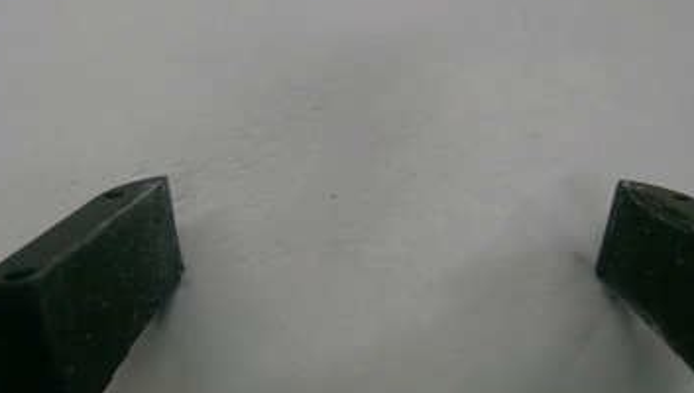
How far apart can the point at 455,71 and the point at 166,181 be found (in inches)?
3.17

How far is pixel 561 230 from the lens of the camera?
0.100 meters

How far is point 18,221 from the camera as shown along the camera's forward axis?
104mm

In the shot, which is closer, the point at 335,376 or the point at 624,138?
the point at 335,376

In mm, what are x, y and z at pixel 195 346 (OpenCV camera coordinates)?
(-33, 33, 92)

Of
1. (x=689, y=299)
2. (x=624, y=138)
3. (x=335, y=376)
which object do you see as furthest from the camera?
(x=624, y=138)

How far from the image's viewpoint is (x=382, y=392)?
8.8 centimetres

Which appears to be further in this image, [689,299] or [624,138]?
[624,138]

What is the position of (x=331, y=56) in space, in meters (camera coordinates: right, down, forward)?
(-0.004, -0.040, 0.121)

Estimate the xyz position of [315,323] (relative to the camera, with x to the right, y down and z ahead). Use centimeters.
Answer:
(-0.7, 2.8, 9.4)

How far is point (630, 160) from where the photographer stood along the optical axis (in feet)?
0.353

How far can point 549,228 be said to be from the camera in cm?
10.1

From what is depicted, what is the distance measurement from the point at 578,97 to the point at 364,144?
0.200 ft

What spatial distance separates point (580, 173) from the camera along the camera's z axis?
0.348ft

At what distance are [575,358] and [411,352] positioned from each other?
0.116ft

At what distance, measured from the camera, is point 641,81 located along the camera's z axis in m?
0.117

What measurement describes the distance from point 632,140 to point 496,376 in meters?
0.072

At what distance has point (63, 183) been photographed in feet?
0.354

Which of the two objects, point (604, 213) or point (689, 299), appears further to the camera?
point (604, 213)

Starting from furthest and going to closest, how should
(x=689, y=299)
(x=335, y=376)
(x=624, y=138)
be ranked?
(x=624, y=138) > (x=335, y=376) > (x=689, y=299)

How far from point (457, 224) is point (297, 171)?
1.62 inches

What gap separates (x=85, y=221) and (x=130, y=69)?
0.226 ft

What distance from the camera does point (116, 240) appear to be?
6.8cm
